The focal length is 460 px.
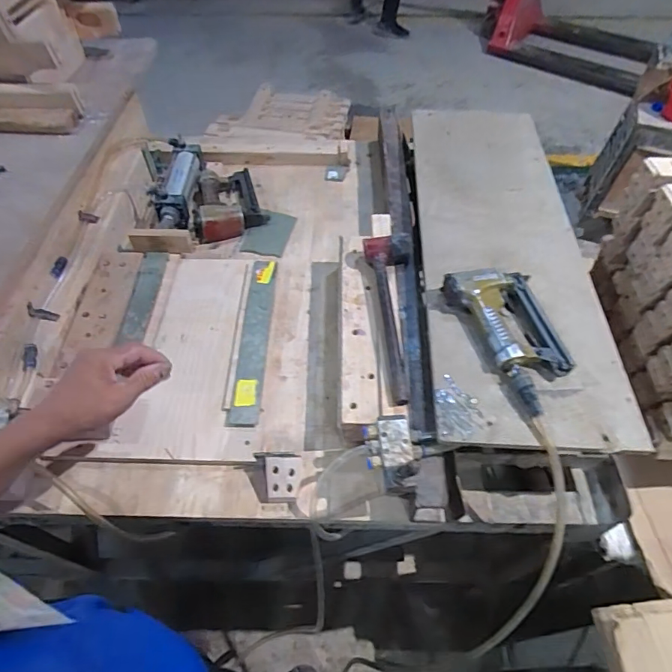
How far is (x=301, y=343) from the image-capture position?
874 millimetres

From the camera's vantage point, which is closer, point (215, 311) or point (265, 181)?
point (215, 311)

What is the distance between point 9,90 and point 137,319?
0.748 m

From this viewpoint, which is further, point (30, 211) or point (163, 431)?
point (30, 211)

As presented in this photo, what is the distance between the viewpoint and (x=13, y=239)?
2.859ft

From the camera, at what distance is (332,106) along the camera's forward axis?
2531mm

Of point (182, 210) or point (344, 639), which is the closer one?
point (182, 210)

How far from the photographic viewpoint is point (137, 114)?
124.6 cm

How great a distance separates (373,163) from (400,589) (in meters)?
1.175

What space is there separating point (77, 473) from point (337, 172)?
884 millimetres

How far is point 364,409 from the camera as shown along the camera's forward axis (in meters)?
0.704

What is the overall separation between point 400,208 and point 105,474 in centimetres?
72.3

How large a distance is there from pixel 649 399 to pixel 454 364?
15.29 inches

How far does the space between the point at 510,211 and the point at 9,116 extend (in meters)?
1.199

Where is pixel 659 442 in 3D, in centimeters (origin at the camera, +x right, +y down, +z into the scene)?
(53.5, 17.5, 76.7)

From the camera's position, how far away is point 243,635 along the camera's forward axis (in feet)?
4.200

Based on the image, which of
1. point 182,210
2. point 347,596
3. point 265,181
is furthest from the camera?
point 347,596

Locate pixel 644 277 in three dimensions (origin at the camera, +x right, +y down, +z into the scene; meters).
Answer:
(0.541, -0.102, 0.813)

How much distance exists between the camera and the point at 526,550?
3.412 feet

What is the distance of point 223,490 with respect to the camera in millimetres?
707

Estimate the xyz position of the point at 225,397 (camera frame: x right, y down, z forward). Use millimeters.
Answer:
(-186, 103, 780)

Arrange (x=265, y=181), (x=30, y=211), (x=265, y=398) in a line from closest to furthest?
(x=265, y=398) → (x=30, y=211) → (x=265, y=181)

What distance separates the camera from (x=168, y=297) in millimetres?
964
